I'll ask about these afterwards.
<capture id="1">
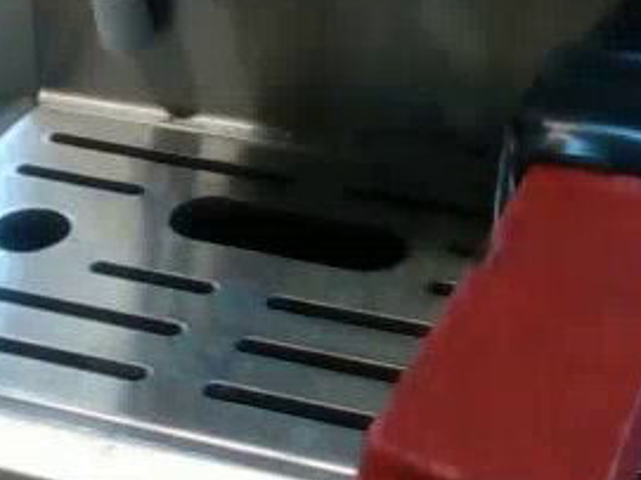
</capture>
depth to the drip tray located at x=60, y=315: 12.0 inches.
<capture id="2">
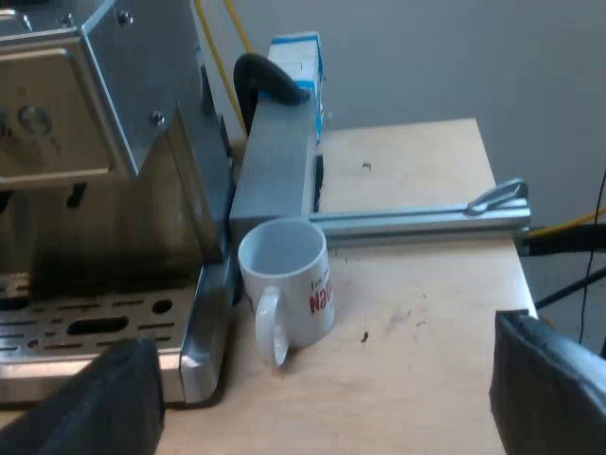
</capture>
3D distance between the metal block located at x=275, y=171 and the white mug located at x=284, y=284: 8.3 inches.
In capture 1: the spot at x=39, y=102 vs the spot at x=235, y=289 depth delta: 3.0 inches.
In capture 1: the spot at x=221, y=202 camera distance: 13.6 inches.
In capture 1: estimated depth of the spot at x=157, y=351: 11.6 inches.
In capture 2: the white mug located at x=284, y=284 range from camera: 19.8 inches.
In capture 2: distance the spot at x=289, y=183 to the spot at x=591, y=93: 39.6 inches.
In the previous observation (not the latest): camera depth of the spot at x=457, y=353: 5.0 inches.
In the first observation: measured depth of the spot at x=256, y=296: 12.2 inches.
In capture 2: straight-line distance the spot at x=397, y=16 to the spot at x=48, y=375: 43.0 inches.
